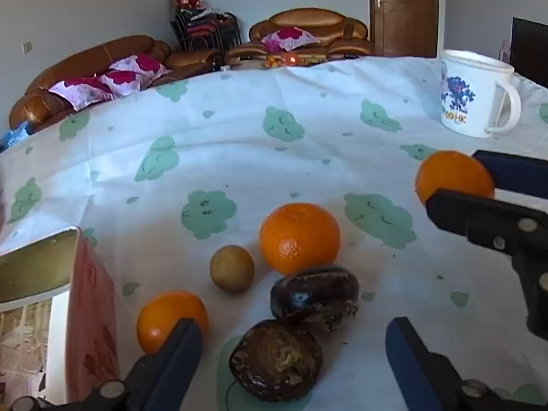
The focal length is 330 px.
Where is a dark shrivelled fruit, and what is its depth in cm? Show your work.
Position in the image: (276, 362)
Opposite edges: (243, 336), (313, 386)
Size in the image = √((313 − 243)² + (386 − 336)²) = 86 px
Actual size ≈ 3.7 cm
Distance from the camera = focal length × actual size ÷ size in the image = 330 × 3.7 ÷ 86 = 14.2 cm
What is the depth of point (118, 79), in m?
2.095
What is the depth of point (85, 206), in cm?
27.4
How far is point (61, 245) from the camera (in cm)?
17.3
